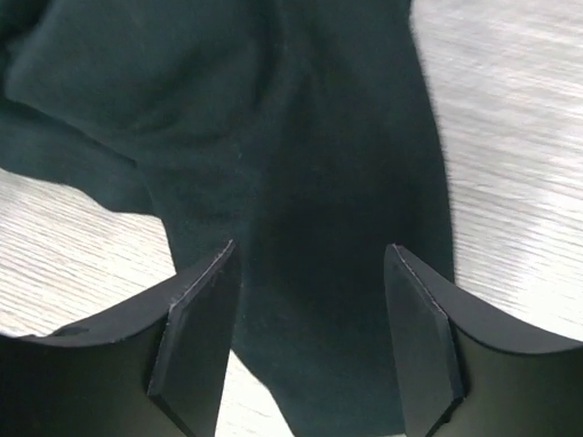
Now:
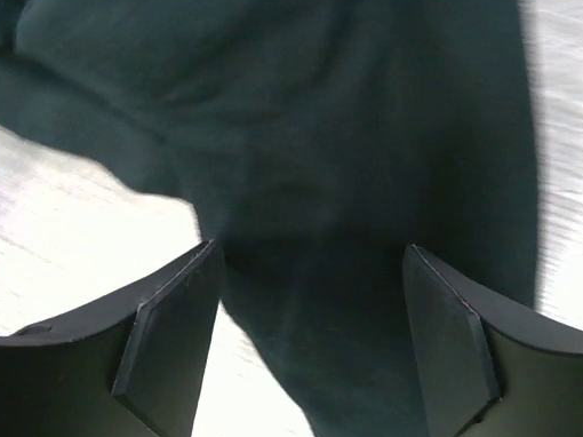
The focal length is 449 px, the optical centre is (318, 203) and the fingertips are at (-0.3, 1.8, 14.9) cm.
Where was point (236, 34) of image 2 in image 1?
[185, 74]
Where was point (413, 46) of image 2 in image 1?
[331, 74]
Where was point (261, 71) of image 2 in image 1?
[207, 102]
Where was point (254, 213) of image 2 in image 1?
[210, 219]
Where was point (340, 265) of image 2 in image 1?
[285, 259]
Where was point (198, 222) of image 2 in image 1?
[166, 234]
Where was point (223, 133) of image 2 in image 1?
[181, 153]
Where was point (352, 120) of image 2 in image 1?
[286, 137]
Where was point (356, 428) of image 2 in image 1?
[314, 400]
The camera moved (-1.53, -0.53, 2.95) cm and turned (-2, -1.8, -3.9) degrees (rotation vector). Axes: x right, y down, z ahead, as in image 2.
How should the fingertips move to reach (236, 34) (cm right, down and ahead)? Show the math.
In image 1: (185, 74)
Lens distortion: small
Corrected for the turn = (185, 74) rotated by (2, 1.8, 3.9) degrees = (208, 50)
Parallax in x = 208 - 236 = -28 px
Pixels from centre = 208 - 318 = -110 px
Depth = (focal length × move right - pixels from centre × move ahead) / parallax = (449 × (-1.53) - (-110) × 2.95) / (-28) = (-686.97 - (-324.5)) / (-28) = -362.47 / (-28) = 12.9 cm
Right of the camera = (x - centre x) × depth / focal length = (236 - 318) × 12.9 / 449 = -2.4 cm
Down from the camera = (y - centre y) × depth / focal length = (34 - 203) × 12.9 / 449 = -4.9 cm
Offset = (right, down, depth) - fingertips = (-2.4, -4.9, 12.9) - (-0.3, 1.8, 14.9) = (-2.1, -6.7, -2.0) cm
If I closed now, would that point be between the fingertips? no
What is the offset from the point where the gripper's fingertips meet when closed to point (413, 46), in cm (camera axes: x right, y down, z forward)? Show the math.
In image 1: (331, 74)
Lens distortion: small
Corrected for the turn = (331, 74) rotated by (2, 1.8, 3.9) degrees = (355, 58)
Parallax in x = 355 - 413 = -58 px
Pixels from centre = 355 - 318 = 37 px
Depth = (focal length × move right - pixels from centre × move ahead) / parallax = (449 × (-1.53) - 37 × 2.95) / (-58) = (-686.97 - 109.15) / (-58) = -796.12 / (-58) = 13.7 cm
Right of the camera = (x - centre x) × depth / focal length = (413 - 318) × 13.7 / 449 = 2.9 cm
Down from the camera = (y - centre y) × depth / focal length = (46 - 203) × 13.7 / 449 = -4.8 cm
Offset = (right, down, depth) - fingertips = (2.9, -4.8, 13.7) - (-0.3, 1.8, 14.9) = (3.2, -6.6, -1.2) cm
If I closed now, would that point be between the fingertips? no
